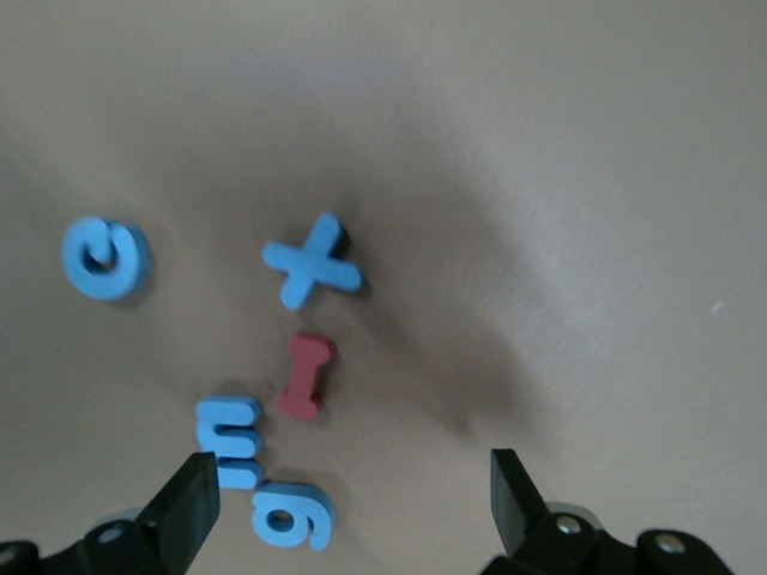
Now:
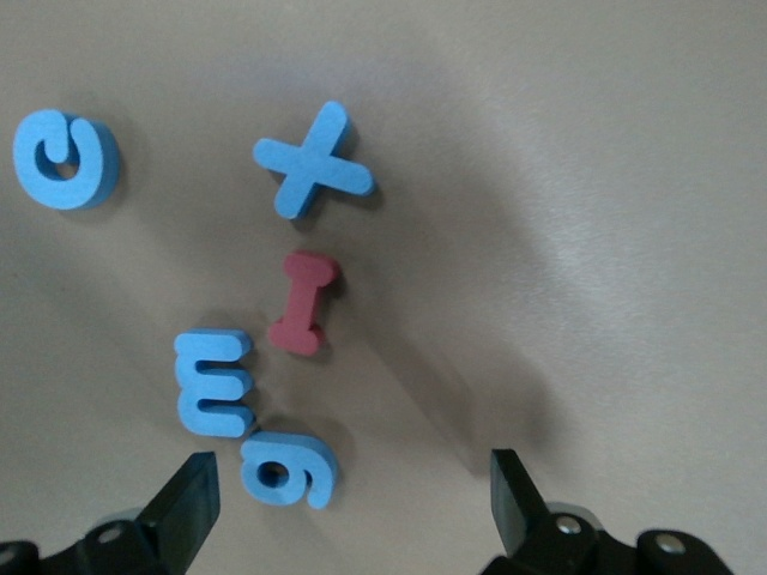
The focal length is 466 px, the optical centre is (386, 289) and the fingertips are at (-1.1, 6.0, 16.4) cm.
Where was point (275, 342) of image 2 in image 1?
[281, 408]
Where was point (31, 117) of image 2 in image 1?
[76, 222]
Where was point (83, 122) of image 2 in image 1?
[120, 227]
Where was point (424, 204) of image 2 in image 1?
[406, 291]
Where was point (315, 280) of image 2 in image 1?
[315, 359]
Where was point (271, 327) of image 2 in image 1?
[278, 396]
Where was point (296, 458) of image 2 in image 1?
[299, 506]
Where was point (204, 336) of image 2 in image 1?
[221, 403]
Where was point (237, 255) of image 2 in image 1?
[249, 336]
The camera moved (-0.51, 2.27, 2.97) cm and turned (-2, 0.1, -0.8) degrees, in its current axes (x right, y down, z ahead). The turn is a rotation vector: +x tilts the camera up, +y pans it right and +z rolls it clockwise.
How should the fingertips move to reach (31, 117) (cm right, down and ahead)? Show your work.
Match in image 1: (76, 222)
Lens distortion: small
With the camera's turn undone = (76, 222) rotated by (2, -0.1, 0.8) degrees = (74, 201)
Parallax in y = 201 - 117 = 84 px
Pixels from centre = 201 - 289 = -88 px
Depth = (focal length * move down - pixels from centre * move ahead) / parallax = (466 * 2.27 - (-88) * 2.97) / 84 = (1057.82 - (-261.36)) / 84 = 1319.18 / 84 = 15.7 cm
Right of the camera ~ -12.1 cm
Down from the camera ~ -5.9 cm
From the fingertips = (right, down, depth) - fingertips = (-12.1, -5.9, 15.7) - (-1.1, 6.0, 16.4) = (-11.0, -11.9, -0.7) cm
Between the fingers? no
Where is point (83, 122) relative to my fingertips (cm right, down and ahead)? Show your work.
Match in image 1: (120, 227)
Lens distortion: small
With the camera's turn undone = (120, 227) rotated by (2, -0.1, 0.8) degrees = (118, 207)
Parallax in y = 207 - 122 = 85 px
Pixels from centre = 207 - 289 = -82 px
Depth = (focal length * move down - pixels from centre * move ahead) / parallax = (466 * 2.27 - (-82) * 2.97) / 85 = (1057.82 - (-243.54)) / 85 = 1301.36 / 85 = 15.3 cm
Right of the camera ~ -10.1 cm
Down from the camera ~ -5.6 cm
From the fingertips = (right, down, depth) - fingertips = (-10.1, -5.6, 15.3) - (-1.1, 6.0, 16.4) = (-9.0, -11.6, -1.1) cm
Between the fingers? no
